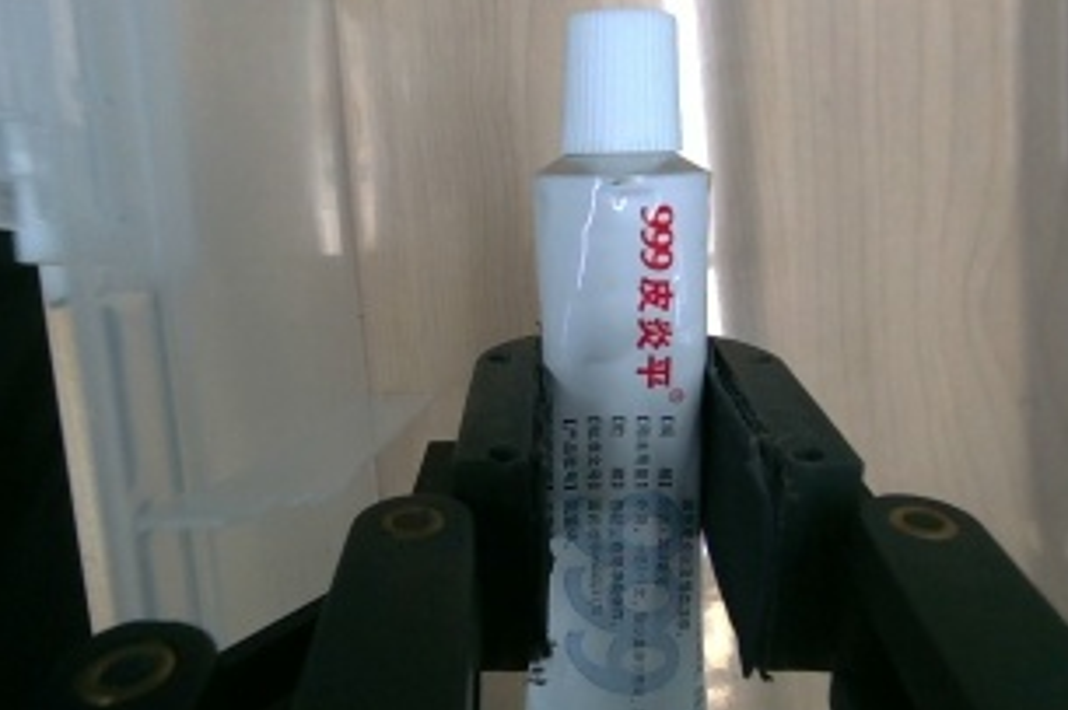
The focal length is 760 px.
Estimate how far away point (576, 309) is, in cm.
9.3
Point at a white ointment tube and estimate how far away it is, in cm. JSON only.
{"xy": [618, 393], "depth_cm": 9.4}
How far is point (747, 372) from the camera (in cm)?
9.6
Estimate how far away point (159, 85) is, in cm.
17.7
